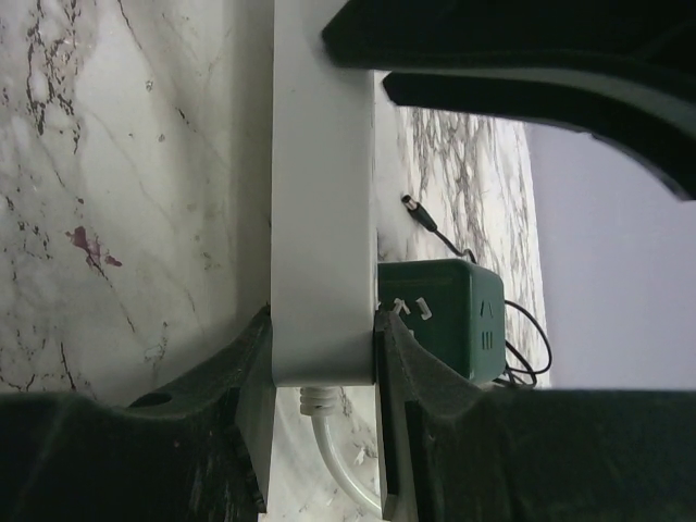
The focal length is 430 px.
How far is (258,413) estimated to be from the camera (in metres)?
0.10

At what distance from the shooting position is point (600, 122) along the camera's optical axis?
0.465 ft

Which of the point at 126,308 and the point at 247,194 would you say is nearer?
the point at 126,308

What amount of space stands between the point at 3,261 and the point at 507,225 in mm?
461

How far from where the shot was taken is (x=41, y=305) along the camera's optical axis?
98 millimetres

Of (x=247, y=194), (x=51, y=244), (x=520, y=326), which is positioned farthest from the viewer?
(x=520, y=326)

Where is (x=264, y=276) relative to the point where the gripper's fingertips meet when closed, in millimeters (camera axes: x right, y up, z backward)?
(-26, 15, -10)

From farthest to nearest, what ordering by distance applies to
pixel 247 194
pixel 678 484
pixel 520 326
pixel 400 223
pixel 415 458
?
pixel 520 326 > pixel 400 223 > pixel 247 194 > pixel 415 458 > pixel 678 484

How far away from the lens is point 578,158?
0.60 metres

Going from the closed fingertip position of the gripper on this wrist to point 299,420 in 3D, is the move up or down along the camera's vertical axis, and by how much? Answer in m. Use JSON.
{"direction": "down", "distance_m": 0.043}

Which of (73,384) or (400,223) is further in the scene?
(400,223)

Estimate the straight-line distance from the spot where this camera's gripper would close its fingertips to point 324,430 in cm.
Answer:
4.3

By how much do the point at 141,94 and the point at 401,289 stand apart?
0.13 meters

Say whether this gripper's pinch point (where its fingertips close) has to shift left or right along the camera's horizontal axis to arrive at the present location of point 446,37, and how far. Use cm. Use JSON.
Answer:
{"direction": "right", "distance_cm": 3.1}

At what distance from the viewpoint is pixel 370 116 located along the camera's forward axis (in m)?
0.13

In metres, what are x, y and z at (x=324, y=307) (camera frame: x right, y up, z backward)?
(-0.008, -0.013, -0.130)

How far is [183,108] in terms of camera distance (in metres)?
0.13

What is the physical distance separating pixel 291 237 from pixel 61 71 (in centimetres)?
7.2

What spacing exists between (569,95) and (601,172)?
530mm

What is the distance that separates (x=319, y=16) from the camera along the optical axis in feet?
0.44

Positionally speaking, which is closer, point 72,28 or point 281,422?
point 72,28

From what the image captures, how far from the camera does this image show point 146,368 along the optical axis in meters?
0.12

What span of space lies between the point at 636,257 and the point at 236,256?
0.62 meters

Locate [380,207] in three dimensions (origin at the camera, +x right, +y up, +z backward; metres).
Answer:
(0.016, 0.031, -0.236)

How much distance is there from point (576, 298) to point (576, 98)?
0.57 m

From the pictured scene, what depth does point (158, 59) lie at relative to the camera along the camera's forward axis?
12.7 cm

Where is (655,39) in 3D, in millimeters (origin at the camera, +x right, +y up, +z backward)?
(62, 46, -86)
